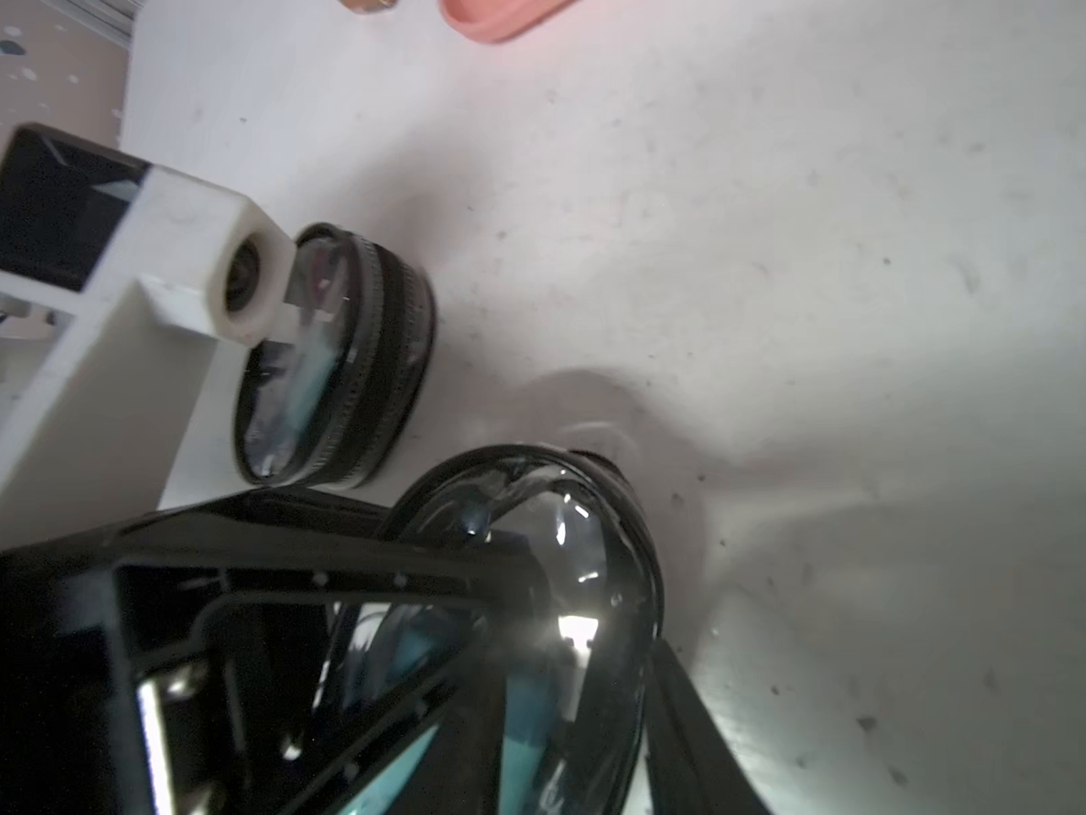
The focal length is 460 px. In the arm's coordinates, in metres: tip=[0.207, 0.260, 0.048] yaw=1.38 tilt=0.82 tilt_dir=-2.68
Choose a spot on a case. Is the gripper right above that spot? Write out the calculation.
Case: at (582, 564)
Spot straight below the gripper: (603, 648)
Error right in the image ≈ -0.005 m
Error up in the image ≈ 0.017 m
Image right, in the arm's axes = (cos(yaw), sin(yaw)) = (cos(1.38), sin(1.38)) = (0.190, 0.982)
Image up, in the arm's axes = (-sin(yaw), cos(yaw)) = (-0.982, 0.190)
Move = error right × image right + error up × image up = -0.005 × (0.190, 0.982) + 0.017 × (-0.982, 0.190) = (-0.018, -0.002) m
Goal = tip + move = (0.207, 0.260) + (-0.018, -0.002) = (0.189, 0.258) m
Length of the move = √((-0.018)² + (-0.002)²) = 0.018 m
Lined up (within 0.02 m)? 0.018 < 0.02, so yes
